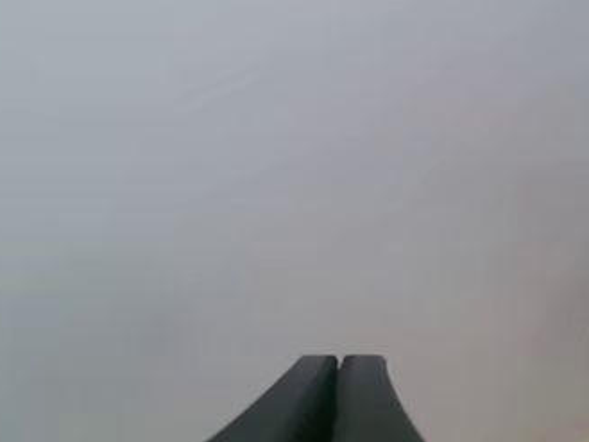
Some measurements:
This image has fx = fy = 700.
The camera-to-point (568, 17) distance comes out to 532 mm.
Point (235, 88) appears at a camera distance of 534 mm.
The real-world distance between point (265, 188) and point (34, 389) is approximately 246 mm.
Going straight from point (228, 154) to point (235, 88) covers 51 mm.
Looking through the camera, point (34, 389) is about 599 mm away.
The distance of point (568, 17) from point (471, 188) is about 160 mm.
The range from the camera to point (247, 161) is 552 mm.
